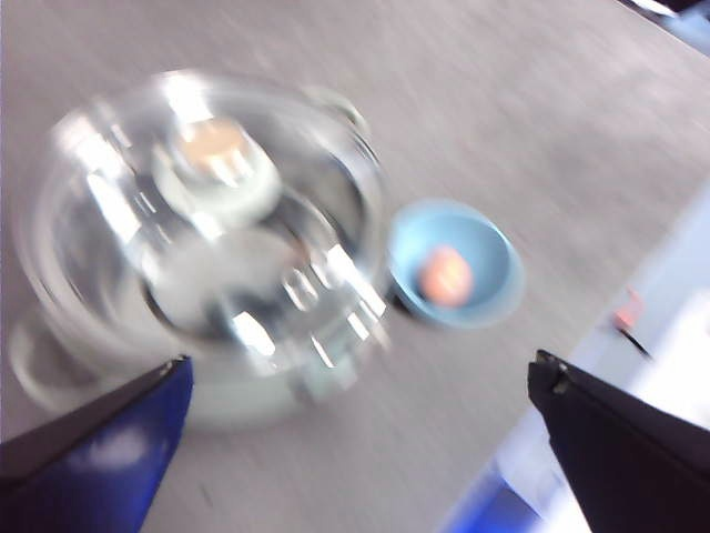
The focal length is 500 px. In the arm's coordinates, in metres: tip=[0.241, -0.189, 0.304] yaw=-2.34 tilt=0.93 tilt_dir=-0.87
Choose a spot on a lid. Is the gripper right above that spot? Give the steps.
Lid: at (264, 269)
Spot straight below the gripper: (312, 512)
Gap right in the picture ≈ -0.052 m
Gap up in the picture ≈ 0.183 m
Picture right, in the arm's axes = (cos(yaw), sin(yaw)) = (cos(-2.34), sin(-2.34)) = (-0.696, -0.718)
Picture up, in the arm's axes = (-sin(yaw), cos(yaw)) = (0.718, -0.696)
Move = gap right × picture right + gap up × picture up = -0.052 × (-0.696, -0.718) + 0.183 × (0.718, -0.696) = (0.168, -0.090) m
Goal = tip + move = (0.241, -0.189) + (0.168, -0.090) = (0.409, -0.279) m
Length of the move = √(0.168² + (-0.090)²) = 0.191 m
Lined up (within 0.02 m)? 0.191 ≥ 0.02, so no
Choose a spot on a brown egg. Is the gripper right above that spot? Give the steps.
Brown egg: at (445, 277)
Spot straight below the gripper: (312, 512)
Gap right in the picture ≈ 0.111 m
Gap up in the picture ≈ 0.191 m
Picture right, in the arm's axes = (cos(yaw), sin(yaw)) = (cos(-2.34), sin(-2.34)) = (-0.696, -0.718)
Picture up, in the arm's axes = (-sin(yaw), cos(yaw)) = (0.718, -0.696)
Move = gap right × picture right + gap up × picture up = 0.111 × (-0.696, -0.718) + 0.191 × (0.718, -0.696) = (0.060, -0.213) m
Goal = tip + move = (0.241, -0.189) + (0.060, -0.213) = (0.301, -0.402) m
Length of the move = √(0.060² + (-0.213)²) = 0.221 m
Lined up (within 0.02 m)? 0.221 ≥ 0.02, so no
